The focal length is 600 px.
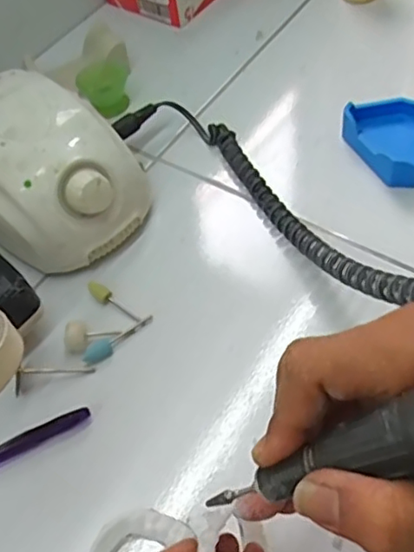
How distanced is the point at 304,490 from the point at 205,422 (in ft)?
0.460

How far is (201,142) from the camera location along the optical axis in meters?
0.481

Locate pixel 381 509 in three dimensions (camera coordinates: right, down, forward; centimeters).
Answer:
(5.6, 7.5, 19.9)

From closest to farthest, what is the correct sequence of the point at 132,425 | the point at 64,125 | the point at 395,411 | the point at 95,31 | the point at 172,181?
the point at 395,411 → the point at 132,425 → the point at 64,125 → the point at 172,181 → the point at 95,31

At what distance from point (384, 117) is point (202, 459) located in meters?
0.295

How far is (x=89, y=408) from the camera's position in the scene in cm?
35.9

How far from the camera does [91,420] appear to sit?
0.356 metres

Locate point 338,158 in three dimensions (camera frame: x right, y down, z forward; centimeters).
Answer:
(10.0, -9.0, 44.9)

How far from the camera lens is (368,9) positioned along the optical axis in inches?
21.75

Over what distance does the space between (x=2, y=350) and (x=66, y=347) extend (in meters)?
0.130

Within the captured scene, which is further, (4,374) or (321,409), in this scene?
(4,374)

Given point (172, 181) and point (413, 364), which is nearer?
point (413, 364)

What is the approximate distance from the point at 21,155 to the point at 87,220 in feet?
0.196

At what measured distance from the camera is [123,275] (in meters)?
0.410

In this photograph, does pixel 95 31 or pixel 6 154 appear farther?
pixel 95 31

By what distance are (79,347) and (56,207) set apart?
9.1 centimetres

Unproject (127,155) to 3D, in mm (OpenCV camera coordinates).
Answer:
(-56, -85, 416)

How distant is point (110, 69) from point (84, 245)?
197mm

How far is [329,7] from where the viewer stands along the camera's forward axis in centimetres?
56.5

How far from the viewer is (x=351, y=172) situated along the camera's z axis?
44.5cm

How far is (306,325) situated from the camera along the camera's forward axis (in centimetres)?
38.1

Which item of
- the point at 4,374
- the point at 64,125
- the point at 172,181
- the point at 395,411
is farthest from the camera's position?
the point at 172,181

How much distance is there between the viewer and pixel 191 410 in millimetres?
359
